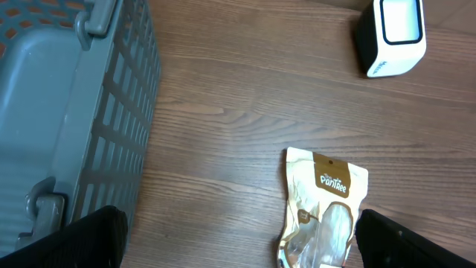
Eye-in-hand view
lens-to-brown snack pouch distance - 37.1 centimetres
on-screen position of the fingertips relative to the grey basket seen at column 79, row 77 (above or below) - below
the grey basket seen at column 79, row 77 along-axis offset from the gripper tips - 8.6 centimetres
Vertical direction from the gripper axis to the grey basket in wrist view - up
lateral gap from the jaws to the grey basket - left 10.3 centimetres
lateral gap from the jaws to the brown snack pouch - right 13.7 centimetres
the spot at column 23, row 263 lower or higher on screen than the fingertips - lower
